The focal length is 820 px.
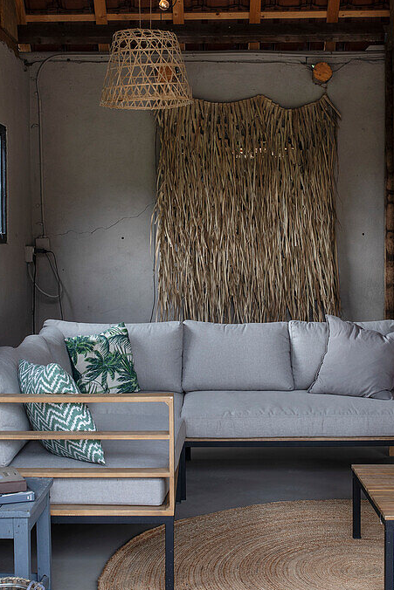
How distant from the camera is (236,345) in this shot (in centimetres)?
488

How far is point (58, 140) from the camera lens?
640 cm

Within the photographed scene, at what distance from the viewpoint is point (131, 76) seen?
4.66m

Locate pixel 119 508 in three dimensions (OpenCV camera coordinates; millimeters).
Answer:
(-299, 821, 3151)

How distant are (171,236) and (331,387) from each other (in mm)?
2078

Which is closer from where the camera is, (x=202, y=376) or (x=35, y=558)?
(x=35, y=558)

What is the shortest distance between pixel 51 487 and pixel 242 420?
4.68ft

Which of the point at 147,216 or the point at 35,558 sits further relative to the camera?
the point at 147,216

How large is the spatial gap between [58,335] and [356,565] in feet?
6.65

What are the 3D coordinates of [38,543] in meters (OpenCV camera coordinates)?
(-0.57, 0.90, 2.96)

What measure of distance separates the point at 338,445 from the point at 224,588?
1.34 meters

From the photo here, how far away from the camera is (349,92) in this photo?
6395mm

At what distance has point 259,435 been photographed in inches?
169

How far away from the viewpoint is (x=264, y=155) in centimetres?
625

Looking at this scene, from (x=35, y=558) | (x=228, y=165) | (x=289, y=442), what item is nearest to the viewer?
(x=35, y=558)

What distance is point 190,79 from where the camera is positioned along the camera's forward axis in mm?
6407

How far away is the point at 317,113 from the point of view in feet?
20.8

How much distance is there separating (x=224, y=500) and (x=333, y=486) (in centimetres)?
65

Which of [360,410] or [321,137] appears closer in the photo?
[360,410]

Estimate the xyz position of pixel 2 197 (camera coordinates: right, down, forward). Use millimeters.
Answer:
(-1329, -665, 5593)

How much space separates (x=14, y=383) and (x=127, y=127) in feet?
11.3

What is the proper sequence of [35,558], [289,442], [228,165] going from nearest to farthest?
[35,558]
[289,442]
[228,165]

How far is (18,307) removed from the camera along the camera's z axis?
5887 millimetres
